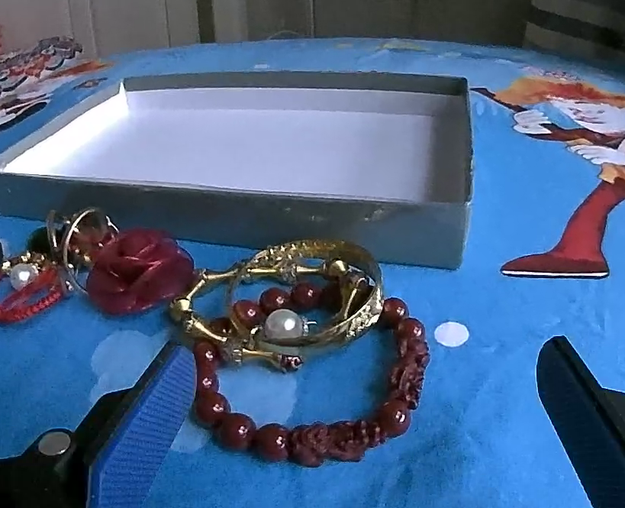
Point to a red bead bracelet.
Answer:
(317, 434)

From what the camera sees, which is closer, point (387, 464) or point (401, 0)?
point (387, 464)

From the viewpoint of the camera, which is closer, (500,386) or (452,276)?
(500,386)

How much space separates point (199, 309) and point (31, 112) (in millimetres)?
416

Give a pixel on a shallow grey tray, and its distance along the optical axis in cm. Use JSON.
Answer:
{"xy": [227, 216], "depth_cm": 20.9}

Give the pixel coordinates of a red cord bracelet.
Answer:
(21, 299)

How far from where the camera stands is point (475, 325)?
0.171m

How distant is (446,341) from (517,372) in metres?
0.029

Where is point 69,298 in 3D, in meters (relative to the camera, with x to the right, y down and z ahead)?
(-0.115, 0.022, 0.200)

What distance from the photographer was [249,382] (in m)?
0.159

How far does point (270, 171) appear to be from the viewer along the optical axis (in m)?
0.275

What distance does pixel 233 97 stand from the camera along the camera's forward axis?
0.357 meters

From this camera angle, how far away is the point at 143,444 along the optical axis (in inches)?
3.37

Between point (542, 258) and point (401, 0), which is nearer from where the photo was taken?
point (542, 258)

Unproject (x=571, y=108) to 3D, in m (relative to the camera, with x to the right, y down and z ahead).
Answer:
(0.217, -0.122, 0.342)

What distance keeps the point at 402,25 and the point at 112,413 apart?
1.040m

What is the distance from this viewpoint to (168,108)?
1.233 ft

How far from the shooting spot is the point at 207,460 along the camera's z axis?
0.444ft

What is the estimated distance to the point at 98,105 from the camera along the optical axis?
1.162 ft

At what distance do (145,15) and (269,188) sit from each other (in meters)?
1.024
